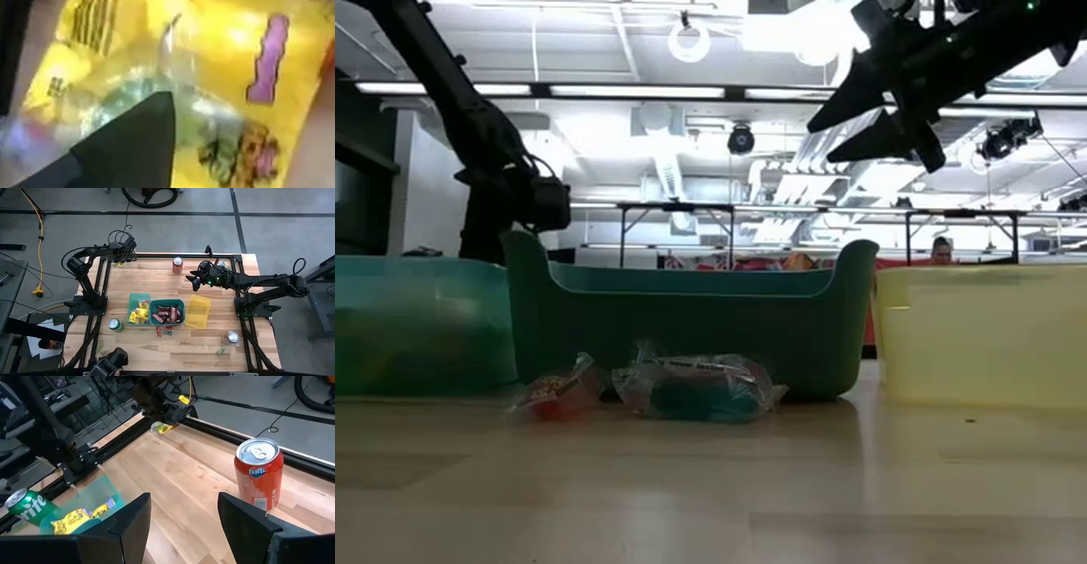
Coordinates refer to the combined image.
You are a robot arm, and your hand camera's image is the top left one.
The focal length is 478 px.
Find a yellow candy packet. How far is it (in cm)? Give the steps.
Location: (196, 74)
Edges: (54, 31), (301, 130)
Apparent span = sqrt((301 - 54)^2 + (130 - 31)^2) = 266 px
Physical span ≈ 7.6 cm
Depth = focal length * physical span / apparent span = 478 * 7.6 / 266 = 13.7 cm
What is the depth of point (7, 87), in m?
0.147
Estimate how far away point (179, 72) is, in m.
0.130
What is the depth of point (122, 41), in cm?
13.3
